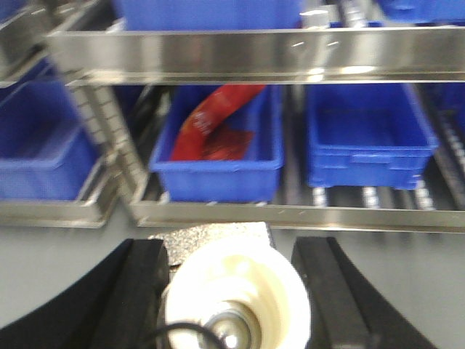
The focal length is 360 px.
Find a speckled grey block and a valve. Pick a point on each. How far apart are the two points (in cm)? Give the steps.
Speckled grey block: at (211, 234), depth ≈ 11.7 cm
Valve: at (236, 295), depth ≈ 8.7 cm
Difference across the image ≈ 1.1 cm
Depth difference = 11.7 - 8.7 = 3.0 cm
Straight-line distance = sqrt(difference across the image^2 + depth difference^2) = sqrt(1.1^2 + 3.0^2) = 3.2 cm
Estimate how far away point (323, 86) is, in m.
1.240
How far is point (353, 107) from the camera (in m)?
1.194
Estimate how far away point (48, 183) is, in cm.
96.4
